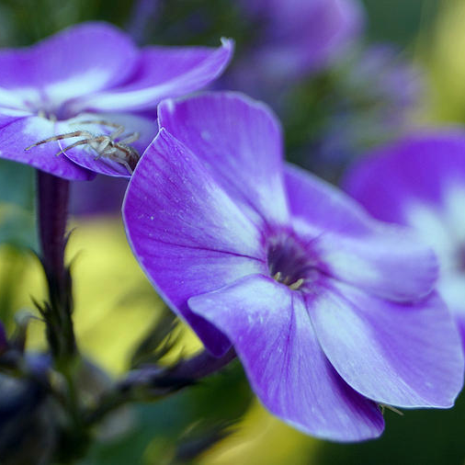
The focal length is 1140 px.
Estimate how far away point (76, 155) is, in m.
0.072
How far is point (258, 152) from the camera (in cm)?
8.3
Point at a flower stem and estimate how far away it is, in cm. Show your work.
Location: (56, 265)
Endpoints: (47, 173), (60, 362)
Size in pixels = sqrt((60 - 47)^2 + (362 - 173)^2) = 189 px
Real size: about 1.3 cm
Distance = focal length * real size / size in pixels = 1140 * 1.3 / 189 = 7.8 cm
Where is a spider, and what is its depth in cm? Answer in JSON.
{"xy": [102, 143], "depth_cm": 7.3}
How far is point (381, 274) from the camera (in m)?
0.086
